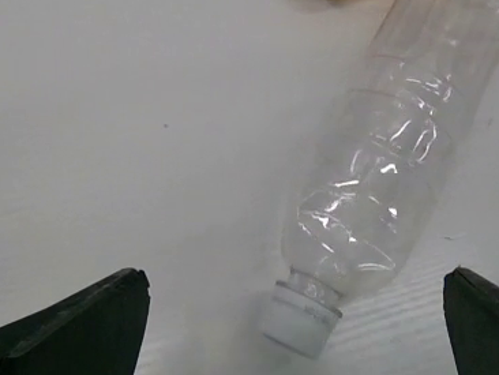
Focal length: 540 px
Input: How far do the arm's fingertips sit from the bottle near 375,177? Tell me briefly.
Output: roughly 10.4 cm
